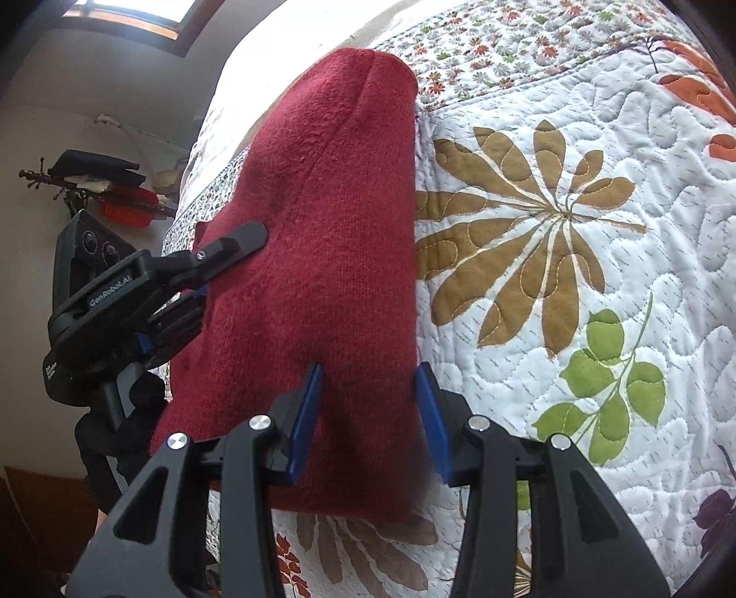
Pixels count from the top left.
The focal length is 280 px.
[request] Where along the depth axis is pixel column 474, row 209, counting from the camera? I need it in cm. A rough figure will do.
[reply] 14cm
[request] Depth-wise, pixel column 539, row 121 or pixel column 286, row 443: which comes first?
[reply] pixel column 286, row 443
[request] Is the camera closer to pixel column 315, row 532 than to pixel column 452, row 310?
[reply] no
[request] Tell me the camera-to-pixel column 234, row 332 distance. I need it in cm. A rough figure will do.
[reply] 12cm
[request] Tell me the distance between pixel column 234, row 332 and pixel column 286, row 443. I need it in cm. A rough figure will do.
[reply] 7cm
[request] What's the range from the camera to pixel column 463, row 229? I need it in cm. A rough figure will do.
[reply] 14cm
